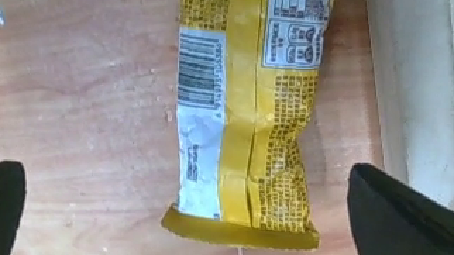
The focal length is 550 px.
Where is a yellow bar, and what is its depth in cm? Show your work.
Position in the image: (254, 95)
Opposite edges: (177, 75), (317, 82)
Size in the image = sqrt((317 - 177)^2 + (82 - 75)^2) = 140 px
Real size: about 5.2 cm
Distance from the camera = focal length * real size / size in the image = 550 * 5.2 / 140 = 20.4 cm
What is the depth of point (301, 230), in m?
0.216
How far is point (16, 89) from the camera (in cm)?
23.9
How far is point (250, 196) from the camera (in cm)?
21.4
